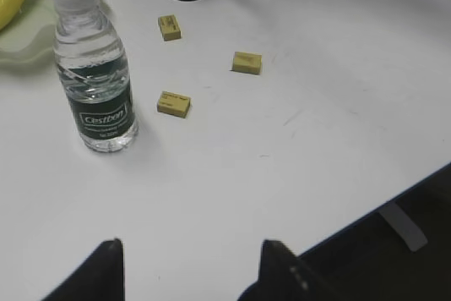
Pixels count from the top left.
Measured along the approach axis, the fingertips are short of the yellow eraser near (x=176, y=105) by 32.7 centimeters.
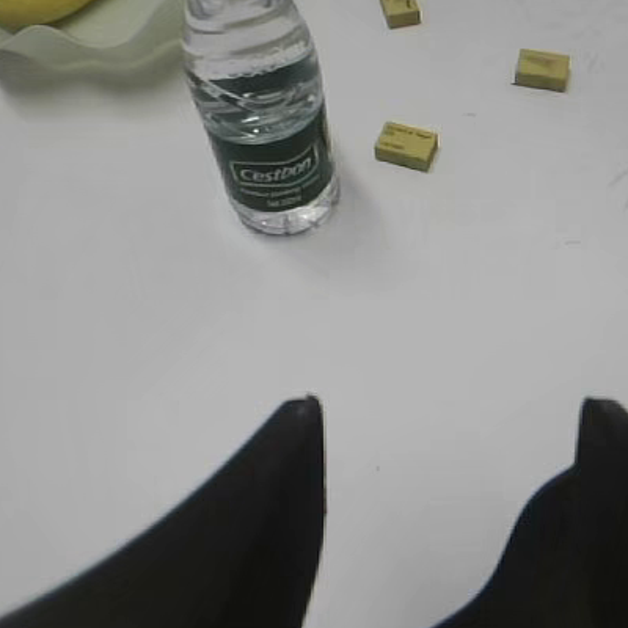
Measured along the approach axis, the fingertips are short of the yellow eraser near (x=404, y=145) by 32.8 centimeters.
